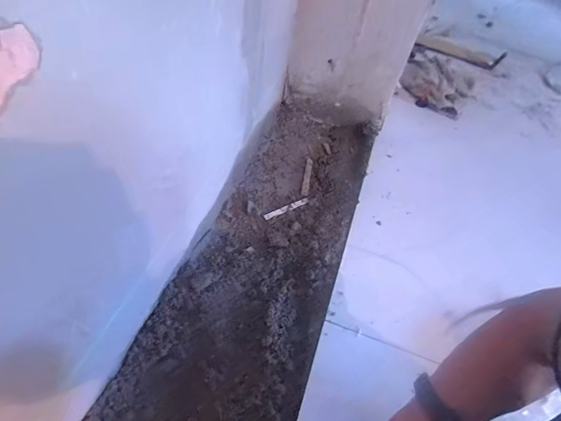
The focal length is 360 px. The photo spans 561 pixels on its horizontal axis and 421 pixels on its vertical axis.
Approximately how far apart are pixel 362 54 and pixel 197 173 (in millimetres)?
519

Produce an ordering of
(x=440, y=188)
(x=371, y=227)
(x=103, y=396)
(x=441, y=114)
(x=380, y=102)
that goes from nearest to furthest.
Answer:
(x=103, y=396)
(x=371, y=227)
(x=380, y=102)
(x=441, y=114)
(x=440, y=188)

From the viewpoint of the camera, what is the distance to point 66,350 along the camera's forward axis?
0.427m

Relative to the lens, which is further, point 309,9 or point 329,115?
point 329,115

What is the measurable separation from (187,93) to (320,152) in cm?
54.4

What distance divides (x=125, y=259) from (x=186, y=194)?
0.162 m

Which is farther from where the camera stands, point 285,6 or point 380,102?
point 380,102

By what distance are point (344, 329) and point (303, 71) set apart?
647mm

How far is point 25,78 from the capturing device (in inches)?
10.09

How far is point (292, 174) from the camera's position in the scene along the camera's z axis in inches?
36.18

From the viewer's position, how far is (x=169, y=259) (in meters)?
0.628

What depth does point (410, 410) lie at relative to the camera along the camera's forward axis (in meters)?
0.382

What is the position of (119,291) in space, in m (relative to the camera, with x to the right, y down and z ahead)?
(-0.219, 0.110, 0.495)

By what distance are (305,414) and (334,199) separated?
1.523 feet

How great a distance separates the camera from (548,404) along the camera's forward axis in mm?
335

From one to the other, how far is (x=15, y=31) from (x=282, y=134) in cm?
79.3

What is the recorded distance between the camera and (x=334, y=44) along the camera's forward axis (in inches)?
34.46

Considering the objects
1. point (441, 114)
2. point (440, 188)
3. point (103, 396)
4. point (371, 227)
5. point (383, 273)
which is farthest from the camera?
point (440, 188)

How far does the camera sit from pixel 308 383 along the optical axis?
1.942 feet

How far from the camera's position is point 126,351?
23.28 inches

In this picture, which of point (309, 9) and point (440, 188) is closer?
point (309, 9)

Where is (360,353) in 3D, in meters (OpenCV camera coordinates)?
(0.141, 0.250, 0.638)

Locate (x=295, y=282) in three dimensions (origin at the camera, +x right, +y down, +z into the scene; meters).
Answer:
(0.029, 0.142, 0.720)
